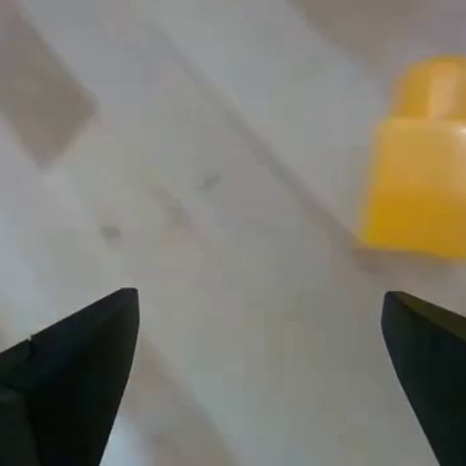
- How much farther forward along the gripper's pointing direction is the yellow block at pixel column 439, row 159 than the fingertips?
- 1.9 centimeters.
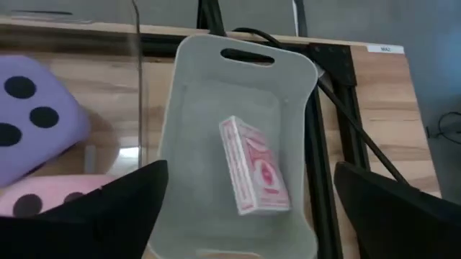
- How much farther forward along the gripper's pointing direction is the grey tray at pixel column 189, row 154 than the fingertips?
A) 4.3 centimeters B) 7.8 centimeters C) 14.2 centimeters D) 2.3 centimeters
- C
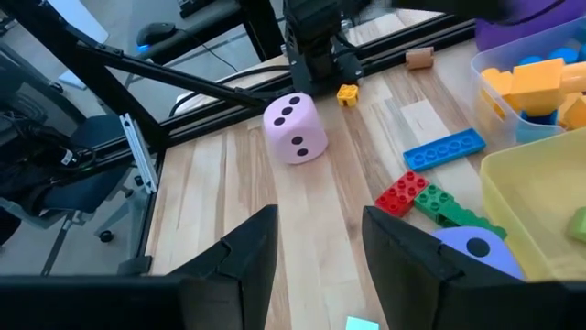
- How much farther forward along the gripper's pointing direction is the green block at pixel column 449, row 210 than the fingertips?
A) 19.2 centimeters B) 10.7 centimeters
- A
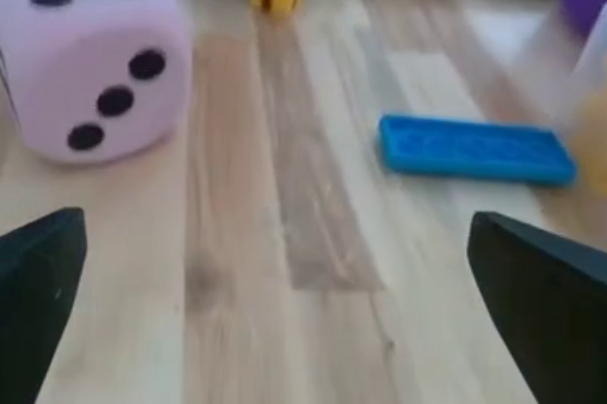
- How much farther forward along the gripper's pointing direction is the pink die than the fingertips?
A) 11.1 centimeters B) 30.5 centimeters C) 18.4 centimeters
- A
